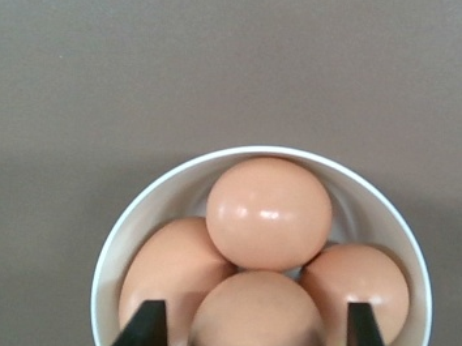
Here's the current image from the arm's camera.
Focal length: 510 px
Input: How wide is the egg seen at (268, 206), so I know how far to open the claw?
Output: around 4.3 cm
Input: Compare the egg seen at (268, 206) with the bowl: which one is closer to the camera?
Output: the egg
